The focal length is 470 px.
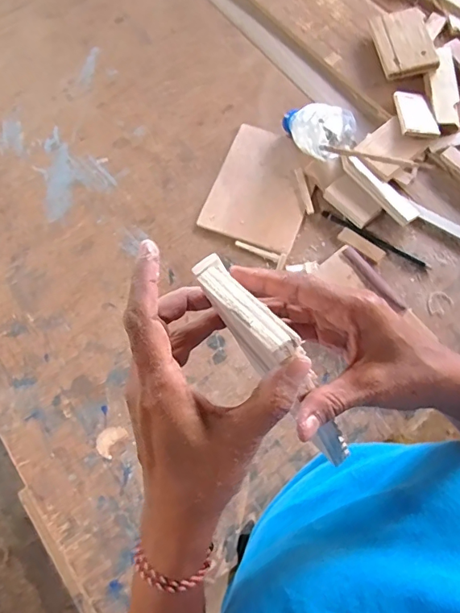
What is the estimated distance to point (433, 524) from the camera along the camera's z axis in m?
0.254

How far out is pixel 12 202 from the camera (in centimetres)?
63.4

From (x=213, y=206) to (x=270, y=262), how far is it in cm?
10.7

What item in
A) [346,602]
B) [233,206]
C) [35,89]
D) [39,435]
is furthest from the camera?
[35,89]

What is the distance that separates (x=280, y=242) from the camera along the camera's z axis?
23.30 inches

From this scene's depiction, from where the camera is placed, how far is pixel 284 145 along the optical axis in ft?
2.068

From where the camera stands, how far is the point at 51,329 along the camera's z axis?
1.871 ft

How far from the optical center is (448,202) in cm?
60.2

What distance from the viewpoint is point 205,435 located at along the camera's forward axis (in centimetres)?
22.8

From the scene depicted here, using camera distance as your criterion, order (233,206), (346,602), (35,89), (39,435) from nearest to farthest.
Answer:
(346,602) < (39,435) < (233,206) < (35,89)

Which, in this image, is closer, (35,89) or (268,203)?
(268,203)

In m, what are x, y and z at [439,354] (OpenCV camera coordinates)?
(0.120, 0.028, 0.263)

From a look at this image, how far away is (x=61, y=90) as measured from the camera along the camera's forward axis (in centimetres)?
69.2

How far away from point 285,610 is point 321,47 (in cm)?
71.8

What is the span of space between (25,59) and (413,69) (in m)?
0.575

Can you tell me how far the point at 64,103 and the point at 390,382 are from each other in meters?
0.641

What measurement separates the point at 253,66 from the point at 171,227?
291mm

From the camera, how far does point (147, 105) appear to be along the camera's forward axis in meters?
0.679

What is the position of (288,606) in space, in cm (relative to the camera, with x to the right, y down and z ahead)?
(3.0, 15.6, 24.3)

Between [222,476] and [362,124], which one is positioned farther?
[362,124]

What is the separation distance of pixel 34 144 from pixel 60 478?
0.450m

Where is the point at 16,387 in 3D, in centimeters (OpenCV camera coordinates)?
(-24.8, 9.3, 55.0)

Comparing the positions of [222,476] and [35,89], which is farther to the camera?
[35,89]
